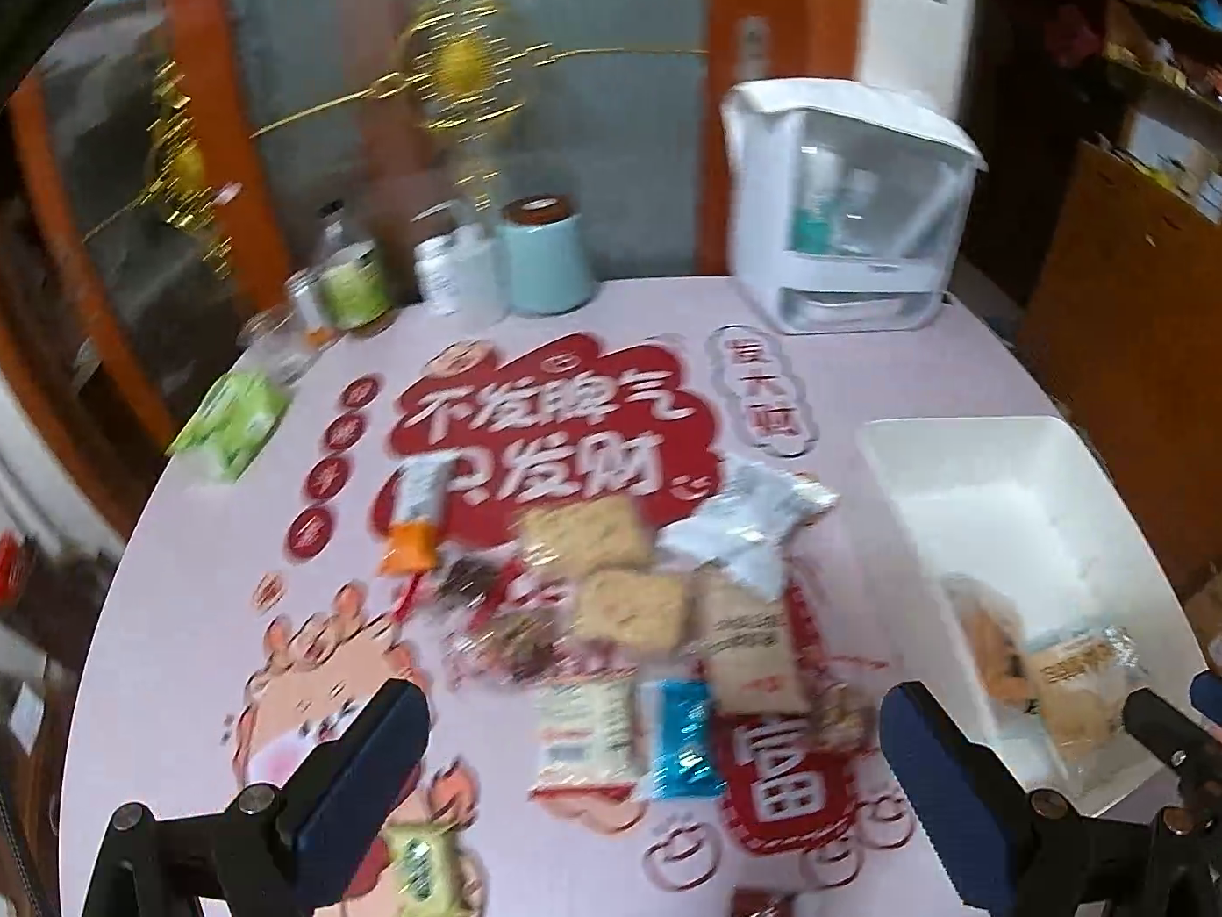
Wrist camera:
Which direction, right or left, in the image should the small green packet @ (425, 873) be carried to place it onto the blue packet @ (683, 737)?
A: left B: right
B
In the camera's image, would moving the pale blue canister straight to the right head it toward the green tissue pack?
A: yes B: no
B
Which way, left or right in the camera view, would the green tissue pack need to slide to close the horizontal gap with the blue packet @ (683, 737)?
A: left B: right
B
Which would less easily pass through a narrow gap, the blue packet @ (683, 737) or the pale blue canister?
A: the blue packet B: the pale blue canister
B
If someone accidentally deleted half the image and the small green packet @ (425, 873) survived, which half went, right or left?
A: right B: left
A
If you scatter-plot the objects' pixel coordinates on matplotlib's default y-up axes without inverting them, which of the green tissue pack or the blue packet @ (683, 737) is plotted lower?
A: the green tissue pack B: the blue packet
A
